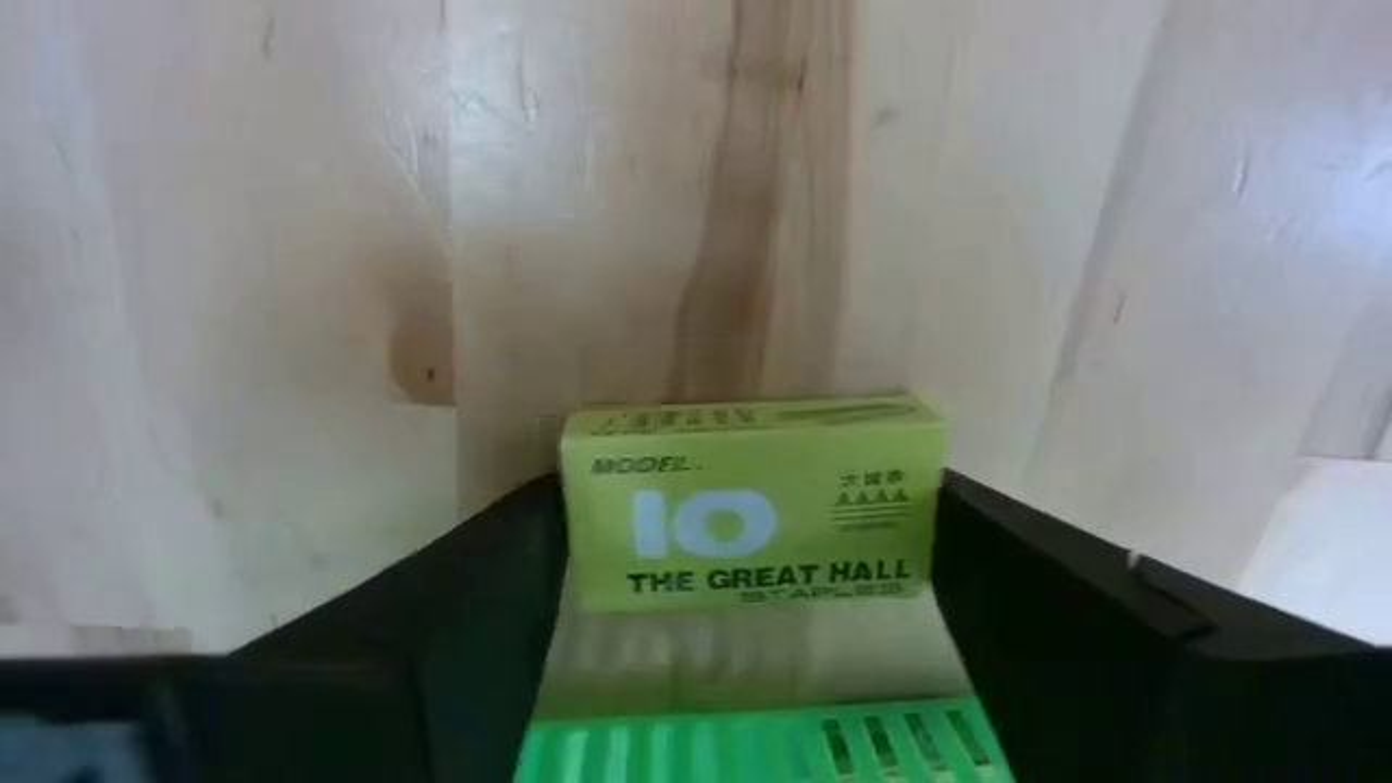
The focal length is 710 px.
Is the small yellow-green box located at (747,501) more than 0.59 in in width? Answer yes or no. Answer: yes
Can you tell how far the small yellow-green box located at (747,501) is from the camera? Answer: Around 9.4 cm.
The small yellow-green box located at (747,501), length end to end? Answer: I'd guess 4.9 cm.
